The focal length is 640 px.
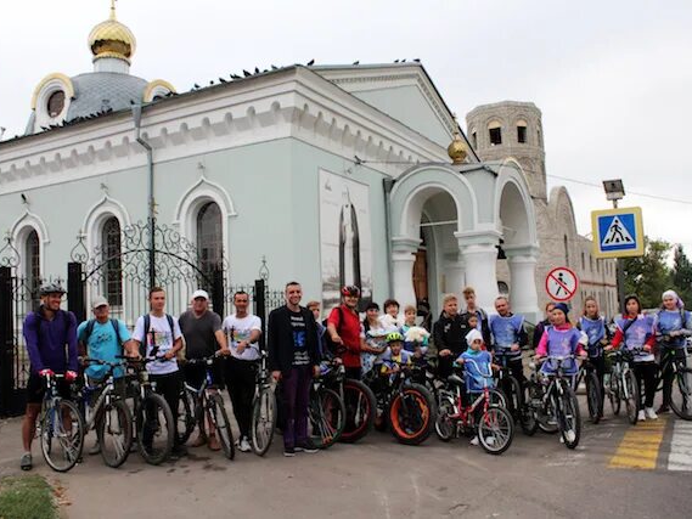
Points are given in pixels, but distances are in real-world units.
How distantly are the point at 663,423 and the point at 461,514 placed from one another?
448 cm

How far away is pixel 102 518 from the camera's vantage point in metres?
4.93

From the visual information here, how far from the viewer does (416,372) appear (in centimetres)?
782

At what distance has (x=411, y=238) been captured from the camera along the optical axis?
55.5 ft

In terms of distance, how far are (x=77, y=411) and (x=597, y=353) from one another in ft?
21.6

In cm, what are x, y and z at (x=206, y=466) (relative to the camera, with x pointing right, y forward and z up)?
(-140, 643, -207)

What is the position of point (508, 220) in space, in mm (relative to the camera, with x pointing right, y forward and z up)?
(4955, 19411, 1183)

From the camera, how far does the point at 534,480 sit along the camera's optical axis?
569 cm

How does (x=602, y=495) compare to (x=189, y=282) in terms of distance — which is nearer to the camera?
(x=602, y=495)

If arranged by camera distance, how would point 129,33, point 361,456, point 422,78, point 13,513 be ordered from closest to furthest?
1. point 13,513
2. point 361,456
3. point 422,78
4. point 129,33

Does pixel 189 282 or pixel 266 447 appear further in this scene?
pixel 189 282

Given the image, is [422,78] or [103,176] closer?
[103,176]

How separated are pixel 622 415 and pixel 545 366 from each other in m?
2.18

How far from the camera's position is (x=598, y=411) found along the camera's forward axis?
8207 mm

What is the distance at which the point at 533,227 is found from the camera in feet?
63.1

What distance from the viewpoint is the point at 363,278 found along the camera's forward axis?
1551cm

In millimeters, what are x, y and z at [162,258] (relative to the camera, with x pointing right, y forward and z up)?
(-4292, 14999, 28)

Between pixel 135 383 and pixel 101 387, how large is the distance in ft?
1.67

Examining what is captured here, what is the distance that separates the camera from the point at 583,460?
21.0 feet

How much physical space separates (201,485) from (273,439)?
1.69m

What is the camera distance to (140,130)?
50.3 ft

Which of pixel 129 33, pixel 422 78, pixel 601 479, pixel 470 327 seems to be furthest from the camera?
pixel 129 33

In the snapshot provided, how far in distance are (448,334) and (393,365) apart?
831mm
